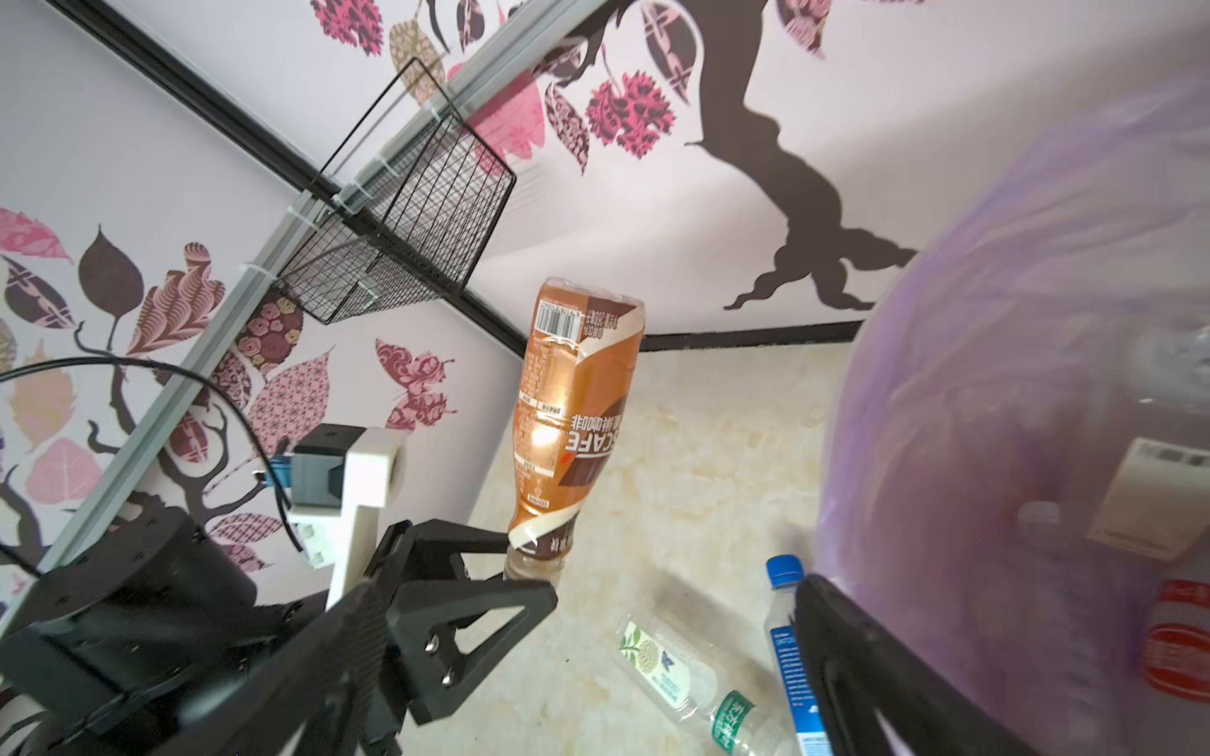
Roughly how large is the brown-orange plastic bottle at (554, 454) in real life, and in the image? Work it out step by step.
Physical size ~ 14.9 cm
Edges: (523, 578), (596, 289)
Size in the image = sqrt((596 - 523)**2 + (578 - 289)**2) = 298 px
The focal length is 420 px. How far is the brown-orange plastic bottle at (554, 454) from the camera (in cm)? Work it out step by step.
Distance from the camera = focal length * physical size / size in the image = 420 * 14.9 / 298 = 21.0 cm
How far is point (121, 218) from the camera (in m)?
0.504
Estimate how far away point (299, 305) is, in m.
0.607
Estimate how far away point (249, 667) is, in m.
0.217
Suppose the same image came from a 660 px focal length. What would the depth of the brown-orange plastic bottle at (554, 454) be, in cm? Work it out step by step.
Distance from the camera = focal length * physical size / size in the image = 660 * 14.9 / 298 = 33.0 cm
